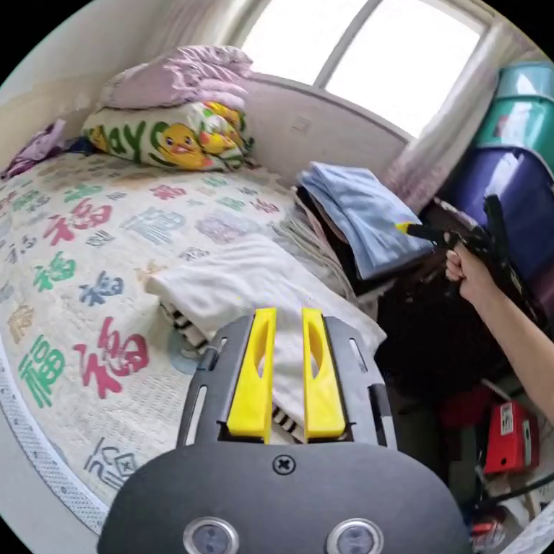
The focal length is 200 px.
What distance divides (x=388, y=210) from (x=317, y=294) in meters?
0.388

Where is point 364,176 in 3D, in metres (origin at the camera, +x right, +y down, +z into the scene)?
(0.338, -0.411, 0.717)

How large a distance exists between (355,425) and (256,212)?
0.757 meters

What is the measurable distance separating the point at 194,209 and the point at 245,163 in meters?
0.797

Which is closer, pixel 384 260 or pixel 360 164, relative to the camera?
pixel 384 260

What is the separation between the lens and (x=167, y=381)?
234 mm

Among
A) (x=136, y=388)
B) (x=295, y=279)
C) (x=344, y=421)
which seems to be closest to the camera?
(x=344, y=421)

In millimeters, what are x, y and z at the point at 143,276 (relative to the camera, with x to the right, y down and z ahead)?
(-260, -9, 348)

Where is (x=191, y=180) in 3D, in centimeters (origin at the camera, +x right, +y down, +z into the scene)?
(-38.4, -43.6, 81.9)

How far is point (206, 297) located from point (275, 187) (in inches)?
38.84

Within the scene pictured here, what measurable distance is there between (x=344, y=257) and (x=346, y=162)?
0.896 meters

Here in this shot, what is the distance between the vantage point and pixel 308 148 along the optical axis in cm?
115.8

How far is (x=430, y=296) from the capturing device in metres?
0.551

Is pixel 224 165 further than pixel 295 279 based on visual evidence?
Yes

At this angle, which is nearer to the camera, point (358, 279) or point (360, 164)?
point (358, 279)

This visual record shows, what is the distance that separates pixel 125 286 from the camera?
1.042ft

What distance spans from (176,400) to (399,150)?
1.432 metres

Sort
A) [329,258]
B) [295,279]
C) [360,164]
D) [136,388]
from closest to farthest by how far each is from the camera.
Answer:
[136,388] < [295,279] < [329,258] < [360,164]

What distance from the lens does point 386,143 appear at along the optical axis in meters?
0.951

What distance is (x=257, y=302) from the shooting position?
323mm

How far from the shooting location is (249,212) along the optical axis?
2.381ft

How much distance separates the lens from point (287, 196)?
1045mm

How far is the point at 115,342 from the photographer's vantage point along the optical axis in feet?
0.792
